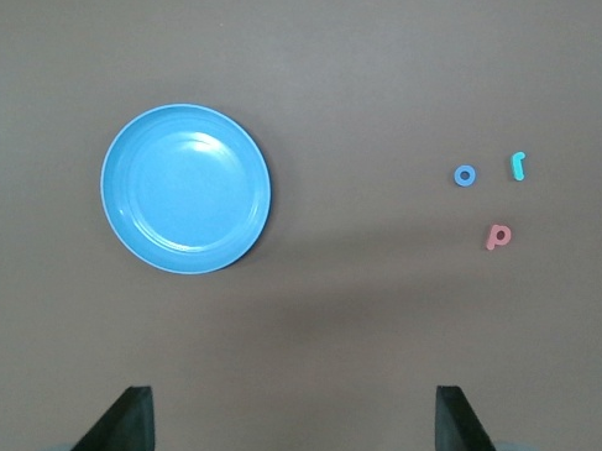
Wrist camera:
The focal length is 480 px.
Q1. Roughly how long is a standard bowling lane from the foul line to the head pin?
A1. About 18 metres (60 feet)

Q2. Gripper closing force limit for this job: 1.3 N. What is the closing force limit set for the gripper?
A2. 1.3 N

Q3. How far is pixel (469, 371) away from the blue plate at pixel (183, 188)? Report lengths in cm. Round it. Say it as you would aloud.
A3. Forty-two centimetres.

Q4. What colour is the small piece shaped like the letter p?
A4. The p-shaped piece is pink.

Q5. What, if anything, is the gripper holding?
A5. Nothing

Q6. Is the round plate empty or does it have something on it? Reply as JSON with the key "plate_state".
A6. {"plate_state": "empty"}

